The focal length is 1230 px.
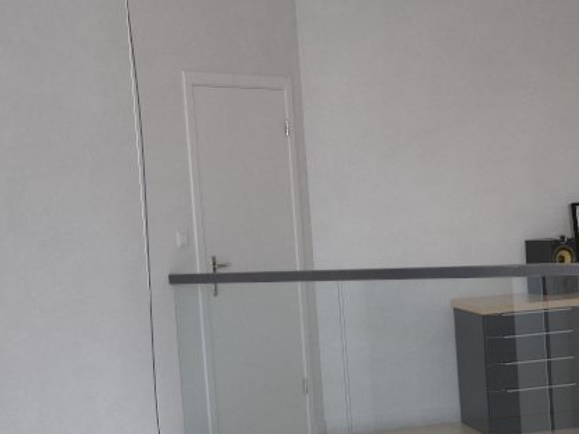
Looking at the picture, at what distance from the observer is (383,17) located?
24.2 ft

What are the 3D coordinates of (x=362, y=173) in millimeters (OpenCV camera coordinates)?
(438, -260, 7373)

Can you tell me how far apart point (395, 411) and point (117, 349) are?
4.51 feet

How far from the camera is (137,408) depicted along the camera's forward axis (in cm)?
600

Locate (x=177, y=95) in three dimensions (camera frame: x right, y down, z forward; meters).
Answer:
(-0.57, -0.62, 6.37)

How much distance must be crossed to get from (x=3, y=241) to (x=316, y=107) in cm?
252

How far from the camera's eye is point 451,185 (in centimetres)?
747

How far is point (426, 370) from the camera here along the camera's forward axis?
5.45 meters

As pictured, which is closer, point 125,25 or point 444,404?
point 444,404

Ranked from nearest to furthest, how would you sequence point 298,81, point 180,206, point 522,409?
point 522,409
point 180,206
point 298,81

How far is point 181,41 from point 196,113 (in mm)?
380

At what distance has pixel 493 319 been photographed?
5.25 m

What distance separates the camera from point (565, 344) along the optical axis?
5069 mm

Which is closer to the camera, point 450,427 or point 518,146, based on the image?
point 450,427

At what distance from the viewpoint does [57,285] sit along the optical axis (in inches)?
221

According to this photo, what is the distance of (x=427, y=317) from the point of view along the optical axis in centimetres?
543

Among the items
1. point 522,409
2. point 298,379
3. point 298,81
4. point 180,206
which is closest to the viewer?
point 522,409

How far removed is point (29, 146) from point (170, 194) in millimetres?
964

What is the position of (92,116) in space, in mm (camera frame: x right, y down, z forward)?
(-926, -474, 5857)

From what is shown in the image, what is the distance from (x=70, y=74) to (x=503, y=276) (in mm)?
2191

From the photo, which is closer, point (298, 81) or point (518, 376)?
point (518, 376)

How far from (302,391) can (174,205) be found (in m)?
1.20

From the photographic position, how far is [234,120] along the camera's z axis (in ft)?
22.2
